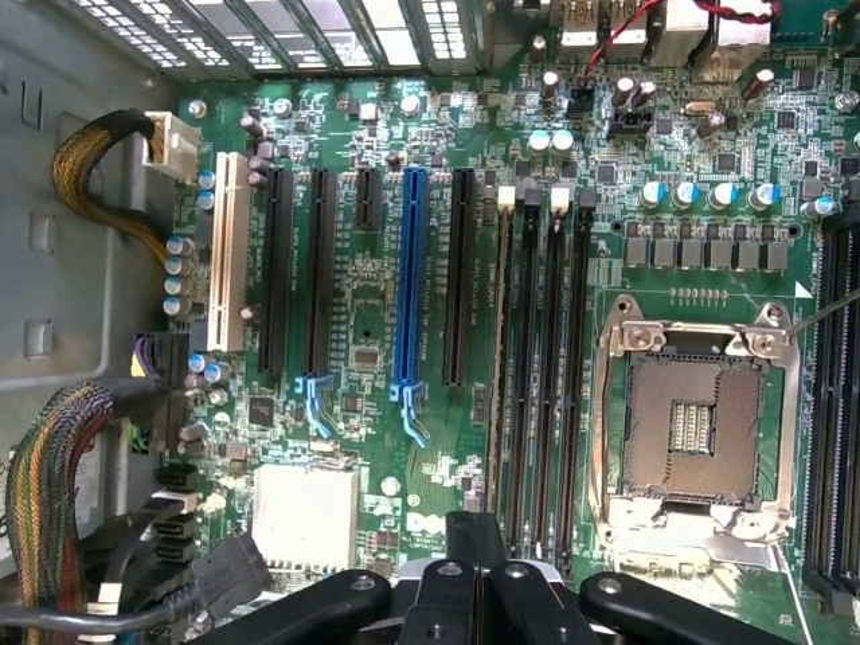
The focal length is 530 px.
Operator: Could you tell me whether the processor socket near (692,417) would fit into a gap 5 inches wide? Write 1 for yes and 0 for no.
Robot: 1
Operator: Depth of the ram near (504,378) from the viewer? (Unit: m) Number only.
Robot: 0.222
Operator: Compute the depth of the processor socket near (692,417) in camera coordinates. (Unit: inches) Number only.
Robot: 8.3
